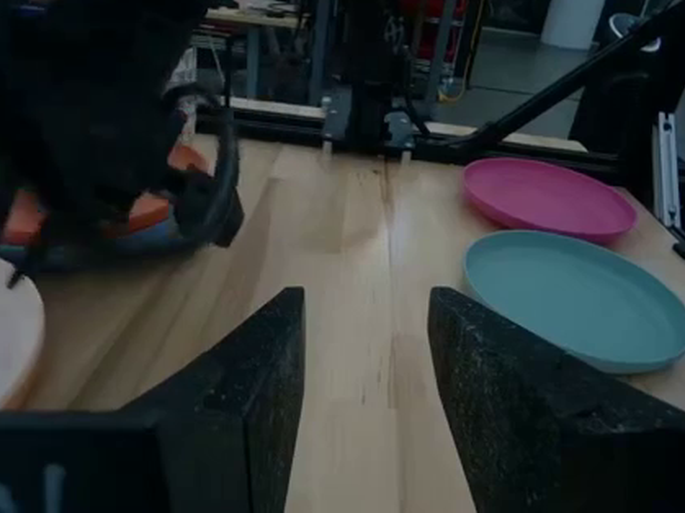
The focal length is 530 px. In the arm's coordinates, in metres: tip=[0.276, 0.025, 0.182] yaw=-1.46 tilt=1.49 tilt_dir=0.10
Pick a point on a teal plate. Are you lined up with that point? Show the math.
Teal plate: pixel (551, 281)
Where the gripper would land if lowered vertically: below the image
Gap right in the image: about 0.208 m
Gap up in the image: about 0.320 m
Image right, in the arm's axes = (cos(yaw), sin(yaw)) = (cos(-1.46), sin(-1.46)) = (0.111, -0.994)
Image up, in the arm's axes = (-sin(yaw), cos(yaw)) = (0.994, 0.111)
Move = gap right * image right + gap up * image up = 0.208 * (0.111, -0.994) + 0.320 * (0.994, 0.111) = (0.341, -0.171) m
New position = tip + move = (0.276, 0.025) + (0.341, -0.171) = (0.617, -0.146) m
Distance to move = sqrt(0.341^2 + (-0.171)^2) = 0.381 m
Lined up (within 0.02 m)? 0.381 >= 0.02, so no
